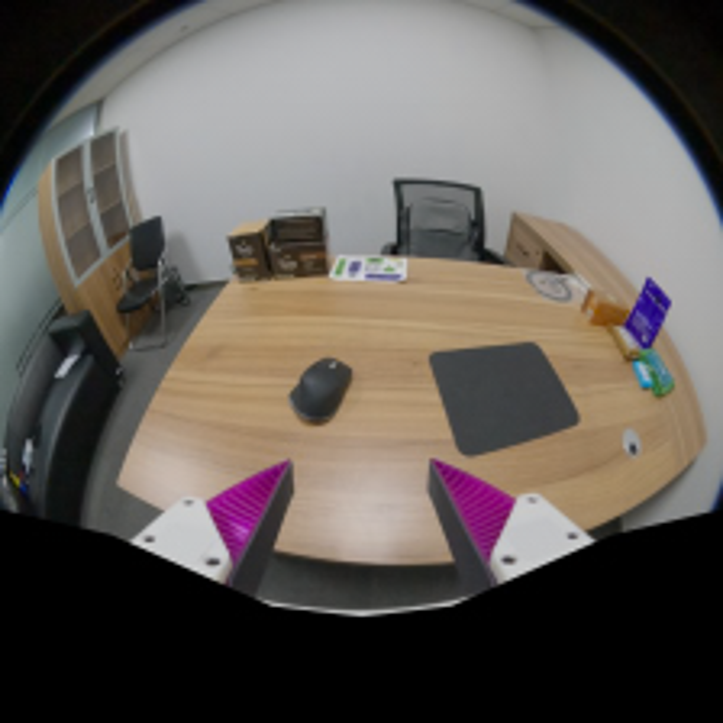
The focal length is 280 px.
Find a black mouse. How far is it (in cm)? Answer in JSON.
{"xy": [321, 388], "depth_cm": 40.5}
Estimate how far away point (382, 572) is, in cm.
81.7
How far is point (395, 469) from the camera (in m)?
0.36
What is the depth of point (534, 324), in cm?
56.5
